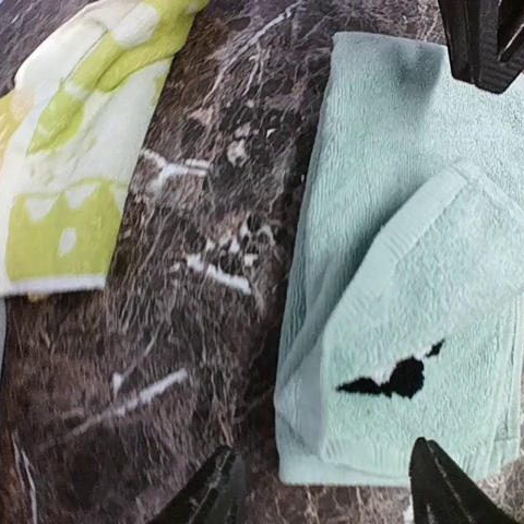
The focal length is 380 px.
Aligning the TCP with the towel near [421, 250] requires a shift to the right.
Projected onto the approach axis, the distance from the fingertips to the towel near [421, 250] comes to 3 inches.
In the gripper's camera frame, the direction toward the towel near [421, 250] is up.
